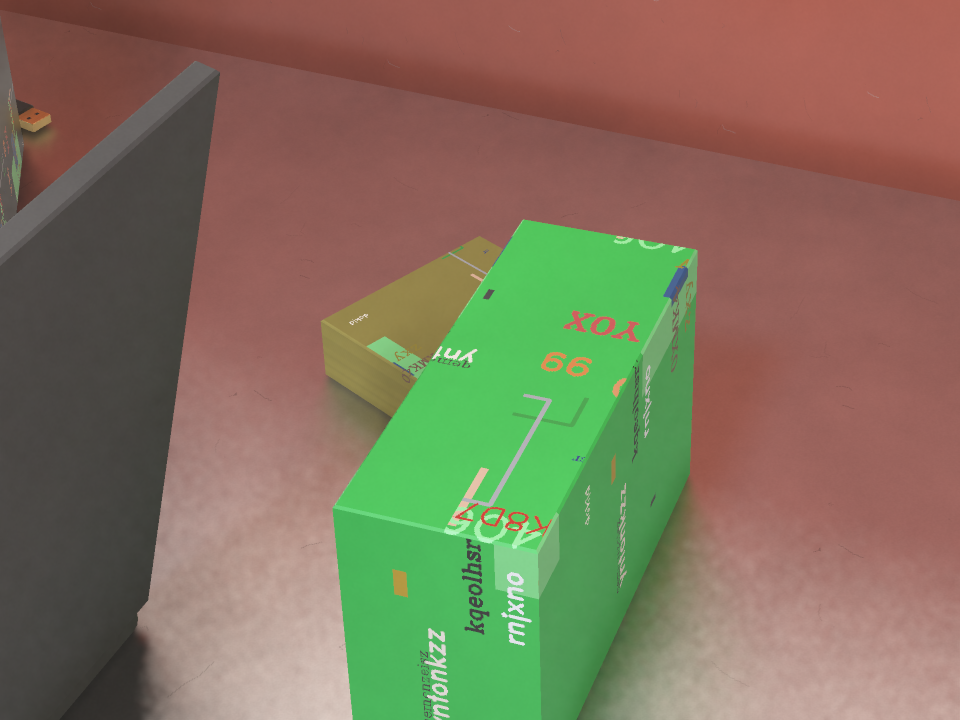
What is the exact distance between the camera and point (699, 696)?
67.9cm

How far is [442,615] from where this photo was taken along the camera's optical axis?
2.023ft

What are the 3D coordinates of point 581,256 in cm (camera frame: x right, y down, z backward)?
(3.5, -3.5, -70.9)

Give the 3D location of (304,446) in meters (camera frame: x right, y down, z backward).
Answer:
(-0.067, 0.033, -0.791)

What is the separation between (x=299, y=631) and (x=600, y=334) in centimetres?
14.7

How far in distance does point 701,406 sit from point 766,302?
77 millimetres

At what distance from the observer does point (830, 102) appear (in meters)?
0.94

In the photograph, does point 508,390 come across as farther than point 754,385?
No

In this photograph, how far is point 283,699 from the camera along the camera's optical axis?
2.242 feet

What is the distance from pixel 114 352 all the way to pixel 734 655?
0.784ft

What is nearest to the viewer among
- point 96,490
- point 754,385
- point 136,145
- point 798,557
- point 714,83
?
point 136,145

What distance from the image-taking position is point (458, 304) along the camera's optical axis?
81.6 centimetres

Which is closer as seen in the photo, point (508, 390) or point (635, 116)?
point (508, 390)

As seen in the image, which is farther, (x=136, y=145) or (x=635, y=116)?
(x=635, y=116)

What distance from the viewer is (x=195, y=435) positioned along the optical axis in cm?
79.9

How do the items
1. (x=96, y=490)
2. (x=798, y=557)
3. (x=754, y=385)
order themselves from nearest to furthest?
(x=96, y=490) → (x=798, y=557) → (x=754, y=385)

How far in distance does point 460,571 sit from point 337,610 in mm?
124

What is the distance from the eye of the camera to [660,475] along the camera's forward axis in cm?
72.2

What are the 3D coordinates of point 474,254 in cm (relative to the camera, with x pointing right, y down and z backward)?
(-0.2, -4.3, -84.5)

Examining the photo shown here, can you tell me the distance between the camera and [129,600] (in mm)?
694

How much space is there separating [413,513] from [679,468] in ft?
0.57

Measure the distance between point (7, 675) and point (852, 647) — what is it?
27.6 centimetres

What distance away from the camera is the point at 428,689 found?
63.8cm
